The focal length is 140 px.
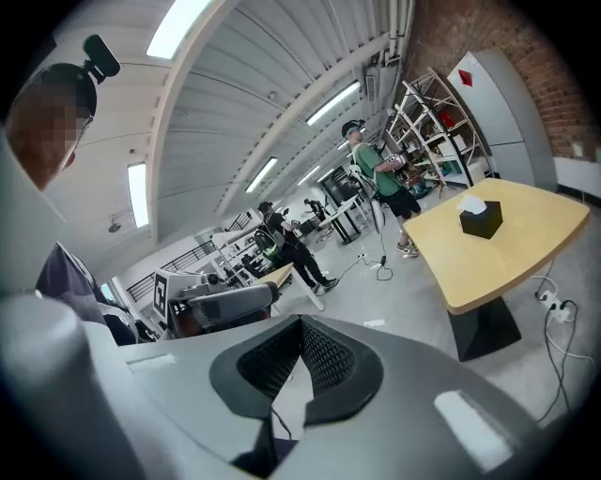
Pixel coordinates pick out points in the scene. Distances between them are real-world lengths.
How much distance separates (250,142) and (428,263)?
306.8cm

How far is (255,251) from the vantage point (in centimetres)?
419.2

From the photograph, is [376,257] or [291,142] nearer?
[376,257]

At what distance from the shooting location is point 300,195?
490.6 cm

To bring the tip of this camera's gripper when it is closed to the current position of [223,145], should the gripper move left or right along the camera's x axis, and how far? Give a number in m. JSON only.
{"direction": "left", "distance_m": 1.274}

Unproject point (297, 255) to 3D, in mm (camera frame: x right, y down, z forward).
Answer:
(-50, 188, 2216)

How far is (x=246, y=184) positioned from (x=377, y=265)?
3.47 m

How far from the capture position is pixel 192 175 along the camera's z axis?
2.00 meters

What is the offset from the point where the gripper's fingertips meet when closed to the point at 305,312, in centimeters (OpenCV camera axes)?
(8.4, 95.5, 183.9)

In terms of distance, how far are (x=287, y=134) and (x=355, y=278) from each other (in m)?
3.23

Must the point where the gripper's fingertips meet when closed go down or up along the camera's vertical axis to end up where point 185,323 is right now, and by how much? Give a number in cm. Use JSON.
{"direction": "down", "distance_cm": 4.4}

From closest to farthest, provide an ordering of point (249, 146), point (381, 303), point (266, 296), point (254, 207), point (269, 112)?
point (266, 296)
point (381, 303)
point (269, 112)
point (249, 146)
point (254, 207)

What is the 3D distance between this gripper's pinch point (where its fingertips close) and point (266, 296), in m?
0.04

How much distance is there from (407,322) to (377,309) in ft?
1.13

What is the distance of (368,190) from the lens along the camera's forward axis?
1.37 m

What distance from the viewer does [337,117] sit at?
3038 mm

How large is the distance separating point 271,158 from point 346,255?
2.56 m

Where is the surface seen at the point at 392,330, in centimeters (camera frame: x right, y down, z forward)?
(74.8, 71.1, 93.3)

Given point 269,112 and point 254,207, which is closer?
point 269,112

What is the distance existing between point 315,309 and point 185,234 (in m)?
3.73

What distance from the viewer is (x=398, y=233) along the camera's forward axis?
2129 millimetres

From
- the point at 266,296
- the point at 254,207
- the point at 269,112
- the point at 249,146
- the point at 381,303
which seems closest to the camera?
the point at 266,296

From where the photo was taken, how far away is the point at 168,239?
2804 mm

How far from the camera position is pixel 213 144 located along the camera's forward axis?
174.7 cm

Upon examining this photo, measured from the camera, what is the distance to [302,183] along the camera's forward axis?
494.9 centimetres

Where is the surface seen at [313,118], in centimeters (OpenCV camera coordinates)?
(23.2, -227.7, 208.0)

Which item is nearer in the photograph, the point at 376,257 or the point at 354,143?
the point at 354,143
